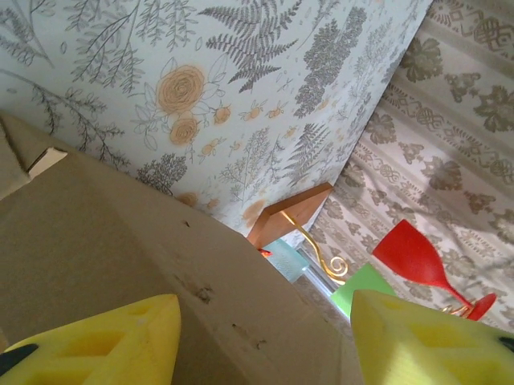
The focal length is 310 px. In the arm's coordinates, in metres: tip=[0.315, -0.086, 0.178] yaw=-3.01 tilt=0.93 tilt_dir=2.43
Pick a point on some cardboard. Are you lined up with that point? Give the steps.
Cardboard: pixel (95, 242)
Where the gripper would land if it went straight down: (37, 43)
Error right in the image ≈ -0.034 m (measured parallel to the ground, though from here the point appears right of the landing spot)
Error up in the image ≈ -0.030 m
Image right, in the arm's axes = (cos(yaw), sin(yaw)) = (cos(-3.01), sin(-3.01)) = (-0.991, -0.131)
Image up, in the arm's axes = (-sin(yaw), cos(yaw)) = (0.131, -0.991)
Move = error right * image right + error up * image up = -0.034 * (-0.991, -0.131) + (-0.030) * (0.131, -0.991) = (0.030, 0.034) m
Goal = tip + move = (0.315, -0.086) + (0.030, 0.034) = (0.345, -0.052) m
Distance to move = sqrt(0.030^2 + 0.034^2) = 0.045 m
Lined up (within 0.02 m)? 0.045 >= 0.02, so no
